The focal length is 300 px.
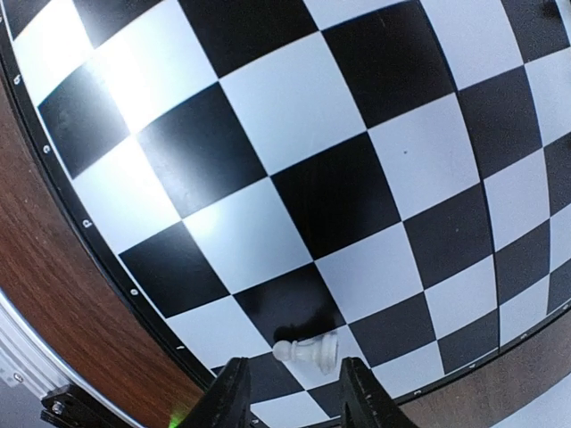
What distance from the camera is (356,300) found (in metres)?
0.104

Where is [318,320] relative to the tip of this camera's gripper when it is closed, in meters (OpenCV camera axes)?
(0.009, -0.014, 0.015)

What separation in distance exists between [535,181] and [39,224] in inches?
8.50

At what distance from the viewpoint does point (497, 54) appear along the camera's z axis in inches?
2.89

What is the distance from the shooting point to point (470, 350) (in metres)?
0.118

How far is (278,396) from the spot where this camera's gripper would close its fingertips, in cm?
4.6

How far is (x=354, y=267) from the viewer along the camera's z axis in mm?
99

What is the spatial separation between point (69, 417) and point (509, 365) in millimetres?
352

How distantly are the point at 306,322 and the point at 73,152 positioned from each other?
104mm

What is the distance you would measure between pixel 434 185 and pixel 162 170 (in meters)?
0.085

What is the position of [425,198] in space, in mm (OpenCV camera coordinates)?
(43, -4, 91)

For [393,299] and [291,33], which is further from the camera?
[393,299]

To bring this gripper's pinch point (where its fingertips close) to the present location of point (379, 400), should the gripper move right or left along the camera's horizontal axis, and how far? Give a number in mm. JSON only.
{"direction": "right", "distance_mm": 21}

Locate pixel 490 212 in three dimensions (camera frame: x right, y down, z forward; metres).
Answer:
(0.072, 0.000, 0.093)

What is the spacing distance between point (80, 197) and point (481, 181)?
139mm

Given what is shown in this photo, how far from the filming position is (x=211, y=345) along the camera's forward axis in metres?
0.112

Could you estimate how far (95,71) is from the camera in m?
0.075

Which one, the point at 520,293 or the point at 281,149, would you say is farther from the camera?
the point at 520,293

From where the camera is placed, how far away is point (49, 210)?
0.109m

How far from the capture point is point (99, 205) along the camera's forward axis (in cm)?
9.1

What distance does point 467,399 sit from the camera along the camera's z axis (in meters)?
0.160

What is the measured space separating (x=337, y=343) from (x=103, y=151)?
108mm

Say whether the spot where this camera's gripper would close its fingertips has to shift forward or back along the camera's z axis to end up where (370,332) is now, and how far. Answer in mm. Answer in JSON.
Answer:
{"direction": "forward", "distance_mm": 18}

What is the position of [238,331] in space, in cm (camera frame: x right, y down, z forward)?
(-2.0, 4.6, 10.9)
